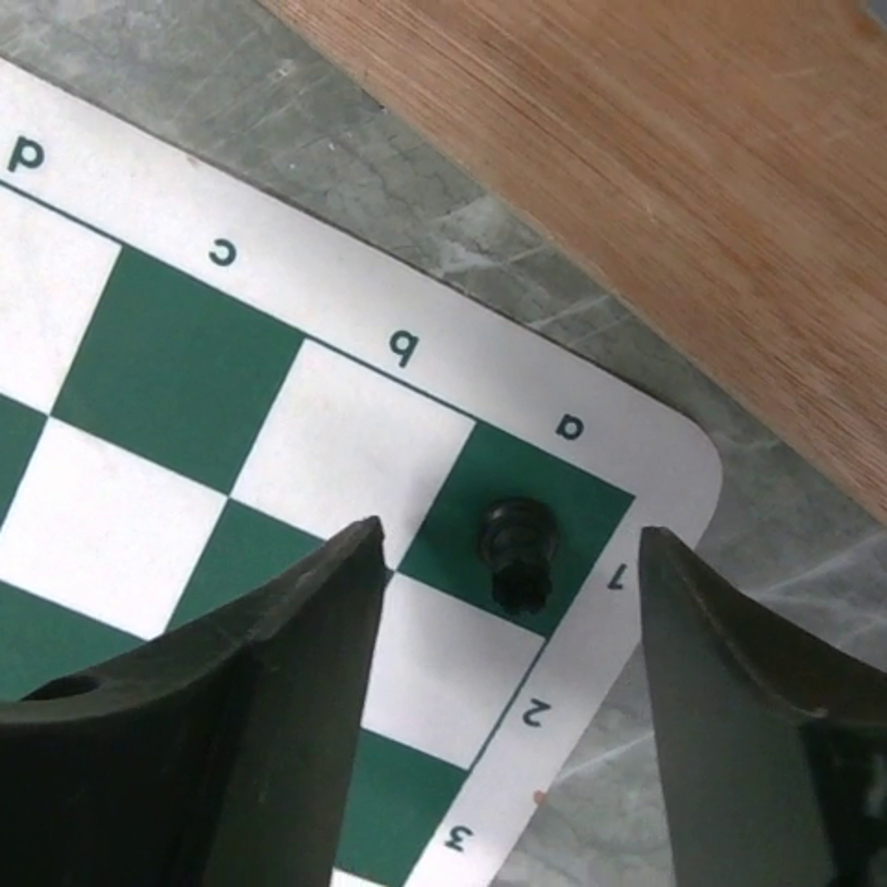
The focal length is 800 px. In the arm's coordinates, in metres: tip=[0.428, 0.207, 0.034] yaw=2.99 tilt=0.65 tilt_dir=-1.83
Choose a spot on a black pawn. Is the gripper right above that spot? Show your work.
Black pawn: at (516, 522)
Going straight down, the gripper lands at: (508, 538)
Error right in the image ≈ 0.002 m
Error up in the image ≈ 0.000 m
Image right, in the arm's axes = (cos(yaw), sin(yaw)) = (cos(2.99), sin(2.99)) = (-0.989, 0.151)
Image up, in the arm's axes = (-sin(yaw), cos(yaw)) = (-0.151, -0.989)
Move = error right · image right + error up · image up = 0.002 · (-0.989, 0.151) + 0.000 · (-0.151, -0.989) = (-0.002, 0.000) m
Target = tip + move = (0.428, 0.207) + (-0.002, 0.000) = (0.426, 0.207) m
Distance to move = √((-0.002)² + 0.000²) = 0.002 m
Lined up (within 0.02 m)? 0.002 < 0.02, so yes
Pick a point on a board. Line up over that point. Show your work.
Board: at (97, 379)
Going straight down, the gripper lands at: (508, 538)
Error right in the image ≈ -0.079 m
Error up in the image ≈ 0.029 m
Image right, in the arm's axes = (cos(yaw), sin(yaw)) = (cos(2.99), sin(2.99)) = (-0.989, 0.151)
Image up, in the arm's axes = (-sin(yaw), cos(yaw)) = (-0.151, -0.989)
Move = error right · image right + error up · image up = -0.079 · (-0.989, 0.151) + 0.029 · (-0.151, -0.989) = (0.074, -0.041) m
Target = tip + move = (0.428, 0.207) + (0.074, -0.041) = (0.502, 0.166) m
Distance to move = √(0.074² + (-0.041)²) = 0.085 m
Lined up before moving (within 0.02 m)? 0.085 ≥ 0.02, so no
